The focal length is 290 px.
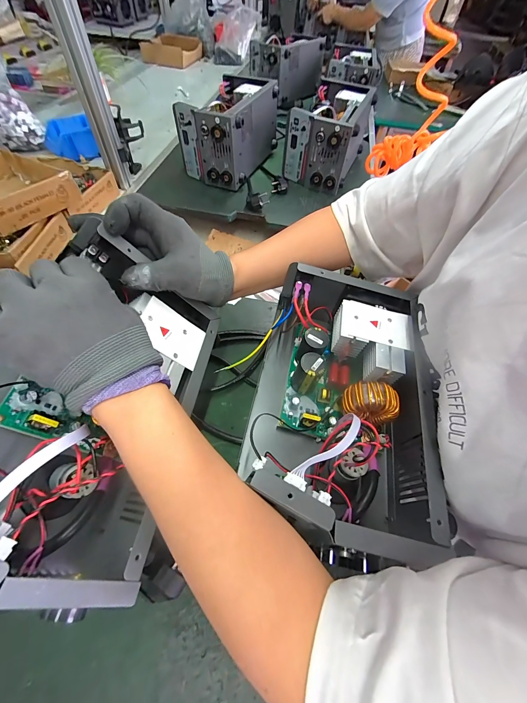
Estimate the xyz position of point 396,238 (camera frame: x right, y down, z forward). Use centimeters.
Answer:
(15.5, -13.2, 33.5)

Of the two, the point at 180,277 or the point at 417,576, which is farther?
the point at 180,277

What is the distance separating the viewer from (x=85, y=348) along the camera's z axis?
19.8 cm

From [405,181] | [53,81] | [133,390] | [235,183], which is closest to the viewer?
[133,390]

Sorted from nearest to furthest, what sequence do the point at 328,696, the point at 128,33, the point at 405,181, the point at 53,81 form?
the point at 328,696 < the point at 405,181 < the point at 53,81 < the point at 128,33

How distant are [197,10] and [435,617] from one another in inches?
87.54

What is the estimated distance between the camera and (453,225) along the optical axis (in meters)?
0.26

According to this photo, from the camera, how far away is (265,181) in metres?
0.80

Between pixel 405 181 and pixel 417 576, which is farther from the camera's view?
pixel 405 181

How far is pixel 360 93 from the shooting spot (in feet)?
2.50

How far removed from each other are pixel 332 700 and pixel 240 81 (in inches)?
42.06

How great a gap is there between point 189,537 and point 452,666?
0.468 ft

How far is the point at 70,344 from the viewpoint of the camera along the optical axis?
19.3cm

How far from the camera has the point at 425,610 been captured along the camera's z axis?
14.8cm

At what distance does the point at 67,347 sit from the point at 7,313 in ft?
0.13

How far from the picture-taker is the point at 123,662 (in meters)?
0.27

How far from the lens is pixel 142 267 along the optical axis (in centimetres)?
27.5

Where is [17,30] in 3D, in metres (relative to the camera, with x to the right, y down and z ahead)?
(-1.204, -1.574, 1.405)

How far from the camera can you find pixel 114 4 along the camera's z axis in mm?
1683

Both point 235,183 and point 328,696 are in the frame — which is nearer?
point 328,696

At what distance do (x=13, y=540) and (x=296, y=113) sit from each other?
0.87 m

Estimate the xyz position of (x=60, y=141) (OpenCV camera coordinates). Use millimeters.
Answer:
(-523, -542, 738)

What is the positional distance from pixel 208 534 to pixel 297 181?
839 mm
